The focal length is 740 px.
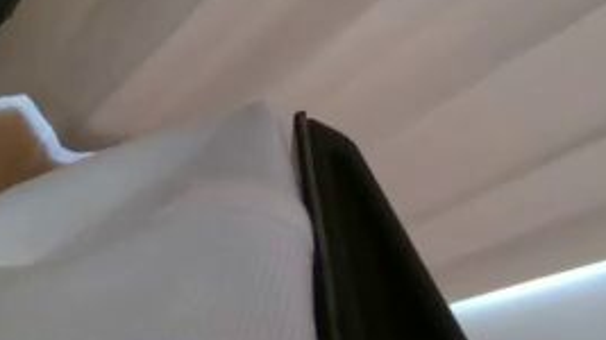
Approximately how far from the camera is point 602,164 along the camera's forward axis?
106.6 centimetres

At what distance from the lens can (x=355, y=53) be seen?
40.21 inches

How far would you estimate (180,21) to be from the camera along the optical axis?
1021mm

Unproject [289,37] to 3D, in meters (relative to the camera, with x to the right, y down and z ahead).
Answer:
(-0.024, -0.185, 1.037)

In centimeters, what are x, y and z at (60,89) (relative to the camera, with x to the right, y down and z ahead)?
(-43.1, -14.2, 126.9)

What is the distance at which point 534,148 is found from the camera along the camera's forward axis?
107.8 cm

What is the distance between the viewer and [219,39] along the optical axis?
107.6 cm

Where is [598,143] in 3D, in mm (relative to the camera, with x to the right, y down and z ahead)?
(389, -35, 1035)

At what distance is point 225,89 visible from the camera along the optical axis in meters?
1.156

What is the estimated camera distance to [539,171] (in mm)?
1107

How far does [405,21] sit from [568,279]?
562mm

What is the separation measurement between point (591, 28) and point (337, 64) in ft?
1.065

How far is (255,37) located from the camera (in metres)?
1.064

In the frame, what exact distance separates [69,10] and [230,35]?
273 mm

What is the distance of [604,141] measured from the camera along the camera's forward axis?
1029 mm

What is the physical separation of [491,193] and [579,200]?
4.92 inches
